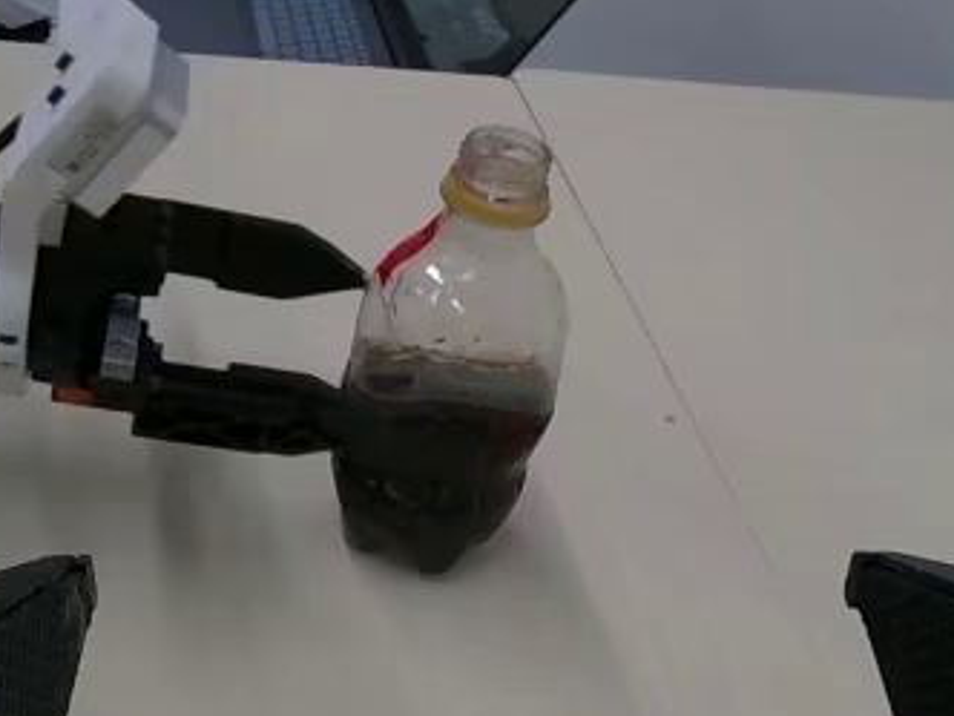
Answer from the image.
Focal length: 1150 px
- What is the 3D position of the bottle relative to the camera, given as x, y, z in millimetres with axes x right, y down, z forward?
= (30, -42, 339)
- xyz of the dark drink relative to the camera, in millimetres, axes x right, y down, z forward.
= (26, -15, 354)
